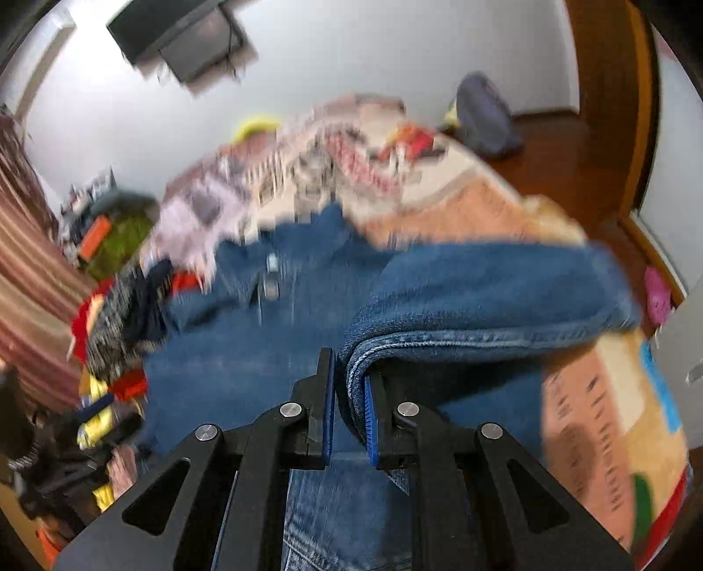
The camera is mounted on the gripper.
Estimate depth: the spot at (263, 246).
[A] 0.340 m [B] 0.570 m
A
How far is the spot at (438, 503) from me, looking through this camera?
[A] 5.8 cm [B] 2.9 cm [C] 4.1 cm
C
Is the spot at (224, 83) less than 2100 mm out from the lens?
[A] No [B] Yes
B
